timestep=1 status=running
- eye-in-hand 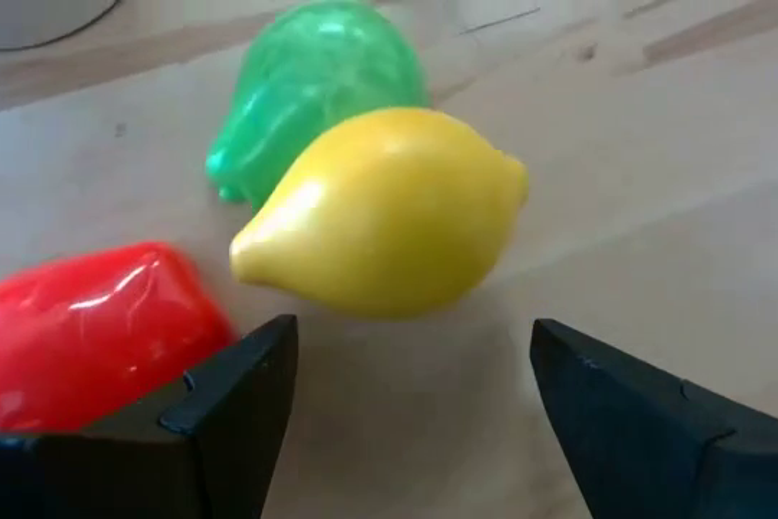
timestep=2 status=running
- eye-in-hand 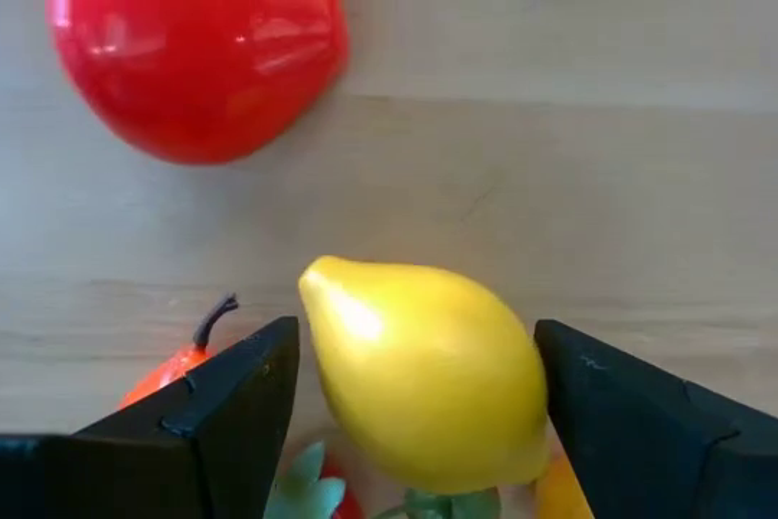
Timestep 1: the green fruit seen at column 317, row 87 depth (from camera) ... 4.3 in
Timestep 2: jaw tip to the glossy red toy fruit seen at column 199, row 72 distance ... 2.8 in
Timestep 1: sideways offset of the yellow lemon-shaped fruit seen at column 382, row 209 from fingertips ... 0.3 in to the left
